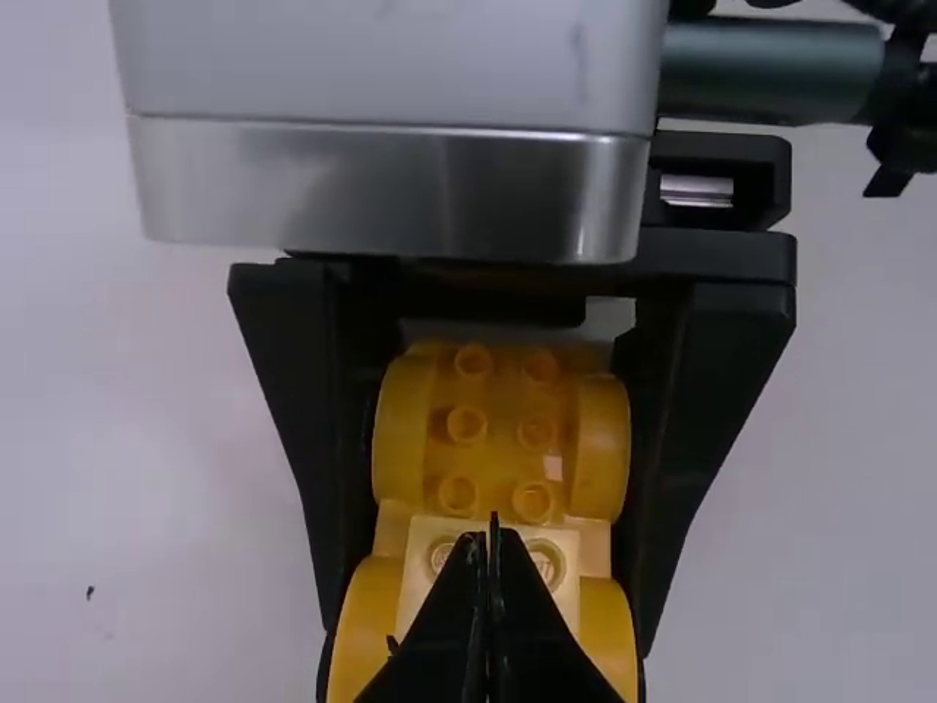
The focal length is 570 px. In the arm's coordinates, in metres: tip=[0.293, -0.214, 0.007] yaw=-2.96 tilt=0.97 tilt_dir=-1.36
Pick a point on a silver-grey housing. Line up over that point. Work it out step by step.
Silver-grey housing: at (397, 189)
Spot straight below the gripper: (492, 599)
Offset right in the image ≈ -0.004 m
Offset up in the image ≈ 0.021 m
Image right, in the arm's axes = (cos(yaw), sin(yaw)) = (cos(-2.96), sin(-2.96)) = (-0.984, -0.181)
Image up, in the arm's axes = (-sin(yaw), cos(yaw)) = (0.181, -0.984)
Move = offset right × image right + offset up × image up = -0.004 × (-0.984, -0.181) + 0.021 × (0.181, -0.984) = (0.008, -0.020) m
Goal = tip + move = (0.293, -0.214) + (0.008, -0.020) = (0.301, -0.234) m
Distance to move = √(0.008² + (-0.020)²) = 0.022 m
Already lined up (within 0.02 m)? 0.022 ≥ 0.02, so no
